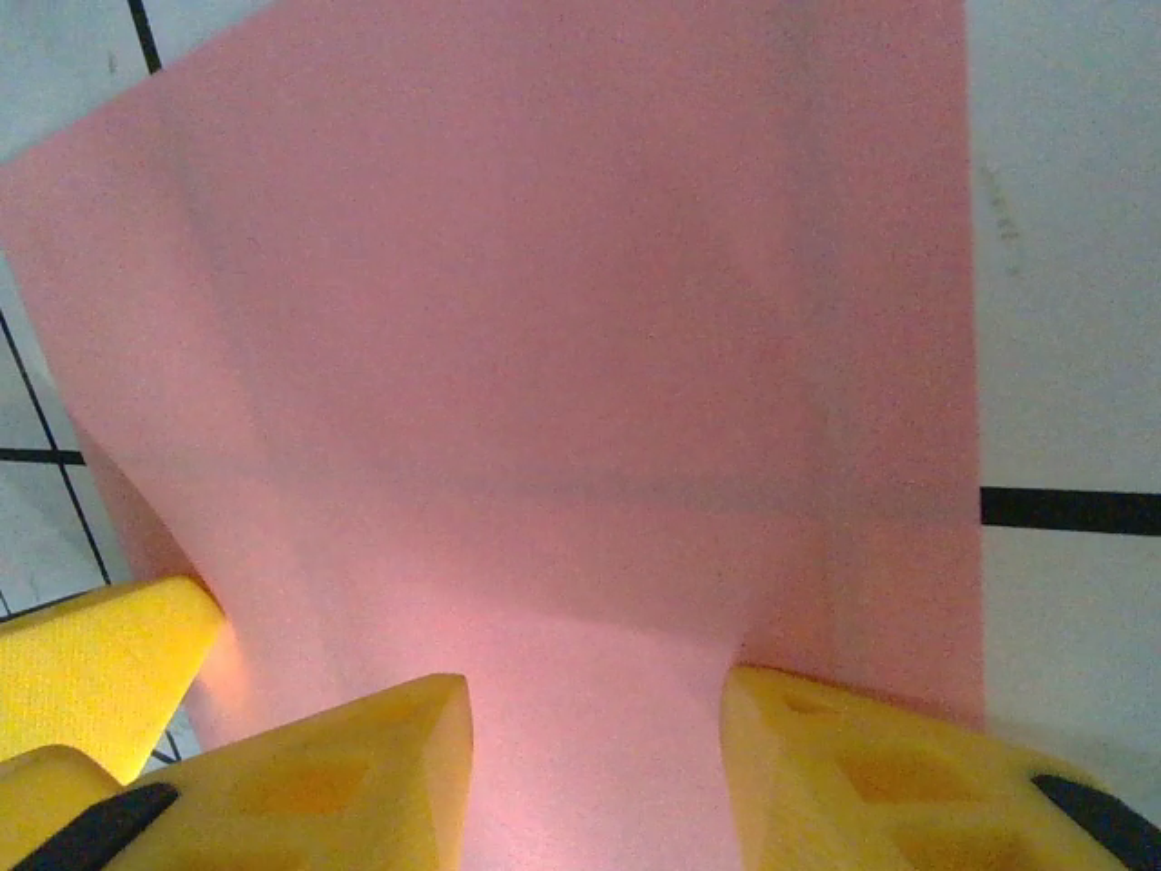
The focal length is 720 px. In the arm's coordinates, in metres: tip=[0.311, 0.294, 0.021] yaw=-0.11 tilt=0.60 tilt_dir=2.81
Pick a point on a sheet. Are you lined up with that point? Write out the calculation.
Sheet: at (599, 327)
Going straight down, the gripper lands at: (630, 671)
Offset right in the image ≈ -0.003 m
Offset up in the image ≈ 0.048 m
Image right, in the arm's axes = (cos(yaw), sin(yaw)) = (cos(-0.11), sin(-0.11)) = (0.994, -0.110)
Image up, in the arm's axes = (-sin(yaw), cos(yaw)) = (0.110, 0.994)
Move = offset right · image right + offset up · image up = -0.003 · (0.994, -0.110) + 0.048 · (0.110, 0.994) = (0.002, 0.048) m
Goal = tip + move = (0.311, 0.294) + (0.002, 0.048) = (0.313, 0.342) m
Length of the move = √(0.002² + 0.048²) = 0.048 m
Lined up (within 0.02 m)? 0.048 ≥ 0.02, so no
